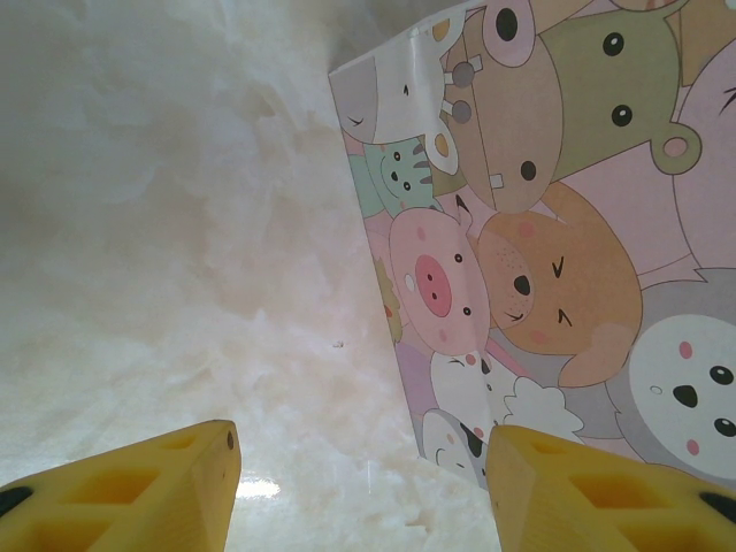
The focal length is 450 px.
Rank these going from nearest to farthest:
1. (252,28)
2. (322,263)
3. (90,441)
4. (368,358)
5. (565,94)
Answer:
(565,94) < (90,441) < (252,28) < (322,263) < (368,358)

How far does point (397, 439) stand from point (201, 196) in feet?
0.53

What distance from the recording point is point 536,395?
176mm

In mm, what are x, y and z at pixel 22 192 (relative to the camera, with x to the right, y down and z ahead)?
(-102, -26, 135)

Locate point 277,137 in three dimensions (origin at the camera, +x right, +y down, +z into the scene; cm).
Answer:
(-3.4, -5.9, 18.7)

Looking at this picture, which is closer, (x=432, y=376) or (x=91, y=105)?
(x=91, y=105)

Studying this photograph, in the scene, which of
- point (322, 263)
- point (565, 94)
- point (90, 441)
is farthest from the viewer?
point (322, 263)

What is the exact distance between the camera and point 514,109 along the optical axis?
0.14 m

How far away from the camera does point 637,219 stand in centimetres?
12.3

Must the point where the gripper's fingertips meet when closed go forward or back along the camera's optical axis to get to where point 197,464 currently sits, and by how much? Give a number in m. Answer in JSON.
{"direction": "back", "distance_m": 0.021}

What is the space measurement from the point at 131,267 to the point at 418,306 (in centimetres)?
12.2

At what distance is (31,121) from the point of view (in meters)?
0.14

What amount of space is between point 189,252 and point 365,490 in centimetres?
15.1

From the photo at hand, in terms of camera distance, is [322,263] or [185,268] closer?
[185,268]

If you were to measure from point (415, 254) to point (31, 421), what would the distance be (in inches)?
6.00

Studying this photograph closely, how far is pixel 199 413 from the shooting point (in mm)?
175

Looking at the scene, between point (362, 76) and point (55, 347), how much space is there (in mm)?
150

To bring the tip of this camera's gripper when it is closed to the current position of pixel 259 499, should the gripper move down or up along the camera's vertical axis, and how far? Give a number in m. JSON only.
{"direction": "down", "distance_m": 0.061}

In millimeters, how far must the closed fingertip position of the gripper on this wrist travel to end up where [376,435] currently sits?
149

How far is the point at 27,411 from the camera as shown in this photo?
139 millimetres

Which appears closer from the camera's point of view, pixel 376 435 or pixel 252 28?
pixel 252 28

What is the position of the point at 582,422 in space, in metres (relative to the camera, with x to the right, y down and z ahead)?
(0.081, 0.052, 0.163)

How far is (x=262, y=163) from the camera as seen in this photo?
0.18m

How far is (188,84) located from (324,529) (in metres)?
0.20

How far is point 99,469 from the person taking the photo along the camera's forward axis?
0.07 meters

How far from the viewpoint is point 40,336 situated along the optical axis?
0.461ft

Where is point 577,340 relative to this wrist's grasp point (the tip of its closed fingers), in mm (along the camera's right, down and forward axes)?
(73, -14, 58)
